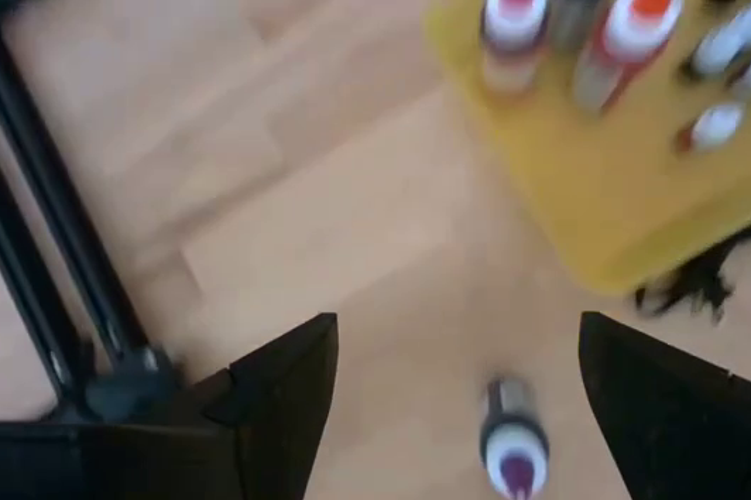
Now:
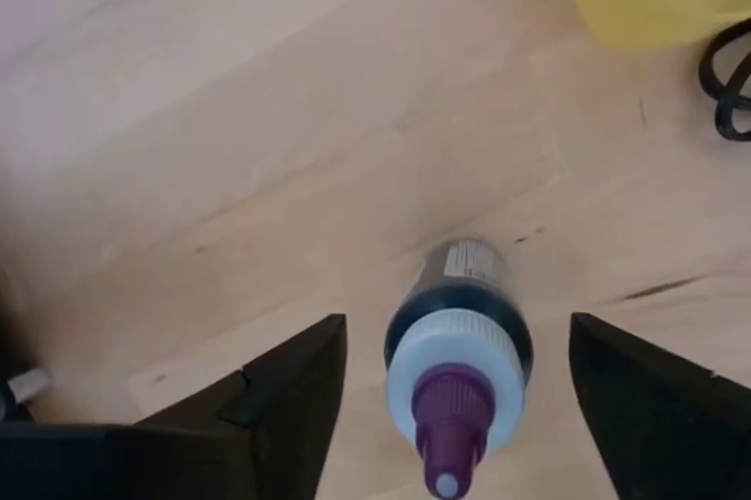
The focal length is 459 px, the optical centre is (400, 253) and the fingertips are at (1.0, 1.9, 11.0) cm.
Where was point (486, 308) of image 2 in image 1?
[525, 423]
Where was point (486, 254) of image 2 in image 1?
[519, 390]
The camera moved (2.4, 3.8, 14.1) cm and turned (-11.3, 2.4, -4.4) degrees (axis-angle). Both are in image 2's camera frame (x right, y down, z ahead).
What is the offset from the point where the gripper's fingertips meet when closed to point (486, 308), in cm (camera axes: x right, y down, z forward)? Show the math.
Same point in image 1: (525, 423)
Lens distortion: too large to triangulate
Depth by eye ≈ 9.8 cm
Right of the camera = (x − centre x) × depth ÷ focal length = (486 − 400) × 9.8 ÷ 459 = 1.8 cm
Down from the camera = (y − centre y) × depth ÷ focal length = (308 − 253) × 9.8 ÷ 459 = 1.2 cm
Offset = (right, down, depth) − fingertips = (1.8, 1.2, 9.8) − (1.0, 1.9, 11.0) = (0.8, -0.7, -1.2) cm
Between the fingers? maybe
